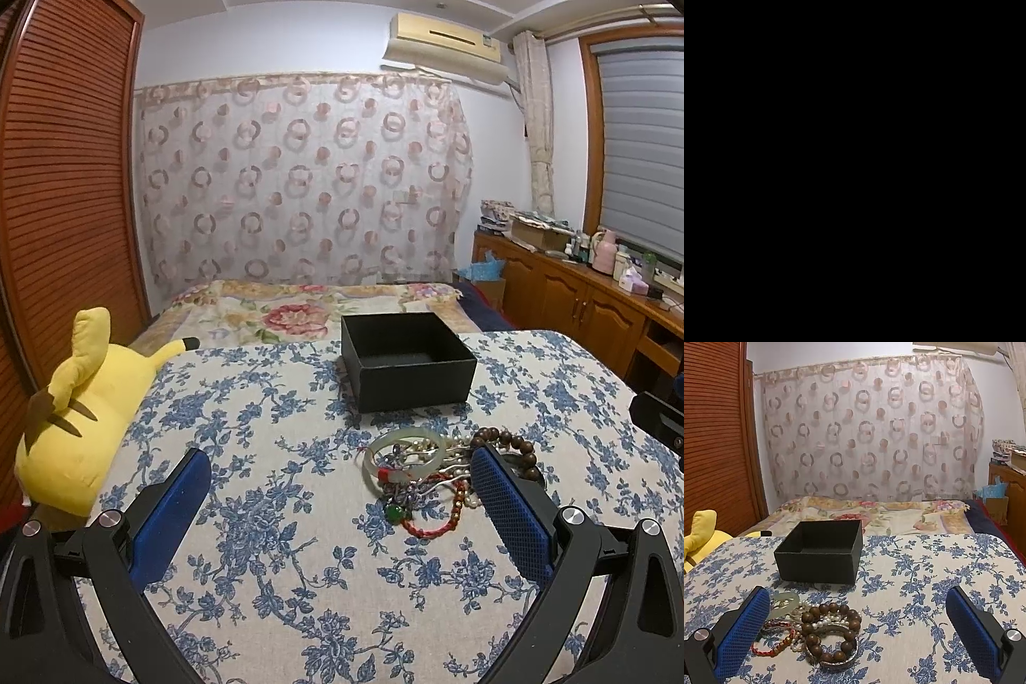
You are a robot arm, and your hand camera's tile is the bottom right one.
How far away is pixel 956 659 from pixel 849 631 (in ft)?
0.416

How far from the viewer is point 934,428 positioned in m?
1.947

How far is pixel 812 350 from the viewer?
72.94 inches

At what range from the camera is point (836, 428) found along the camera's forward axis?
2103 millimetres

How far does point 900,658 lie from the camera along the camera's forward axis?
193 mm

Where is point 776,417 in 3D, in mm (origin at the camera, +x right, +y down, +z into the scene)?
(-867, -1062, 2134)

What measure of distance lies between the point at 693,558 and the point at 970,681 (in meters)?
0.822

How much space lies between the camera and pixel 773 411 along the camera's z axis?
2115 mm

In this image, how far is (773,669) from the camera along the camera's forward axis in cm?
18.4

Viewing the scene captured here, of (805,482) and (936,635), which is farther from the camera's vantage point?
(805,482)

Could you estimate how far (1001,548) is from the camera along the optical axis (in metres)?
0.369

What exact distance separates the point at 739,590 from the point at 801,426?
213.0 centimetres

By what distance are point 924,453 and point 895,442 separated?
31.5cm

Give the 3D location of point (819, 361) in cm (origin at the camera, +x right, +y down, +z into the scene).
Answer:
(-37.9, -162.7, 189.1)

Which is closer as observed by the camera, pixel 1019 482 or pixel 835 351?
pixel 1019 482

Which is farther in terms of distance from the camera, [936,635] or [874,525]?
[874,525]

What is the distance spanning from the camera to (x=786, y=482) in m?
2.371

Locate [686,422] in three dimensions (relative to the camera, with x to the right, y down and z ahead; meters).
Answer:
(-0.819, -0.460, 0.758)

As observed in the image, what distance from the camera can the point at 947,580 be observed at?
12.11 inches

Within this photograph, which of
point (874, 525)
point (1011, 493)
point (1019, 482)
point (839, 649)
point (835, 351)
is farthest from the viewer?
point (835, 351)

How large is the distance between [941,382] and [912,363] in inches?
13.78

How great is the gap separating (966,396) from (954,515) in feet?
4.599

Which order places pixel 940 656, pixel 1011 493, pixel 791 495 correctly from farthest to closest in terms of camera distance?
1. pixel 791 495
2. pixel 1011 493
3. pixel 940 656
